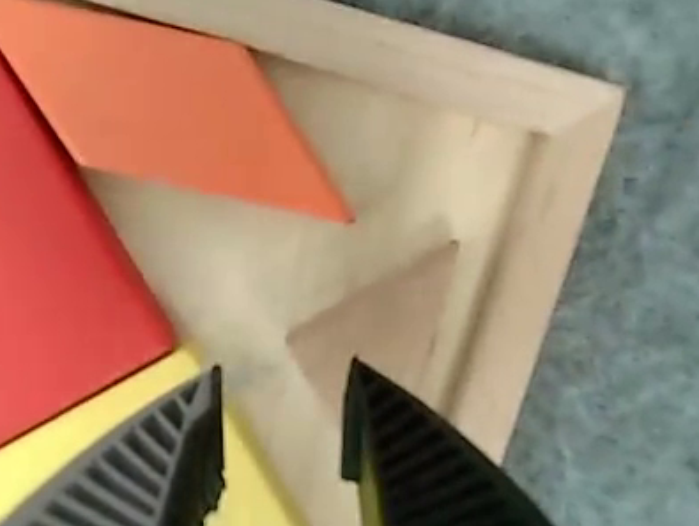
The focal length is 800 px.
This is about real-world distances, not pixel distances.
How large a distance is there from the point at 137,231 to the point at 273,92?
35mm

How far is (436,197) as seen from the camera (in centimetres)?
14.2

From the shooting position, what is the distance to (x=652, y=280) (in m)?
0.145

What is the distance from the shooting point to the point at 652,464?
150 millimetres

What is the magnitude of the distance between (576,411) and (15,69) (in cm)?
11.5

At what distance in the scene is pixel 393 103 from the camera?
0.140 metres

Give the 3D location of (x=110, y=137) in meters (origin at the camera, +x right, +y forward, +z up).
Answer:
(-0.040, 0.132, 0.021)

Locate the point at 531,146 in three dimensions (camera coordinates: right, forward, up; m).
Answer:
(0.031, 0.139, 0.020)

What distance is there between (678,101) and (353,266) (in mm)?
62

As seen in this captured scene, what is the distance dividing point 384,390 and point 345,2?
0.066 metres

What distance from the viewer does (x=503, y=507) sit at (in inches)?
3.76

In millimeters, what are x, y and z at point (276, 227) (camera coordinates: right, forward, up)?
(-13, 143, 6)

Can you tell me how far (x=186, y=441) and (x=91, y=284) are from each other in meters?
0.042

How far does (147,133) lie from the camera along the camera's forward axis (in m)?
0.132

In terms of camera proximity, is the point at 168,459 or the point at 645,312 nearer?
the point at 168,459

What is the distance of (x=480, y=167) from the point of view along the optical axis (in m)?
0.141

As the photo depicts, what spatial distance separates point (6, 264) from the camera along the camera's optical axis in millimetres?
135

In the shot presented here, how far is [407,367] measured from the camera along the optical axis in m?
0.147

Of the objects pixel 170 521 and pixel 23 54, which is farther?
pixel 23 54

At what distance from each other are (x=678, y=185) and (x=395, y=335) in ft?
0.183
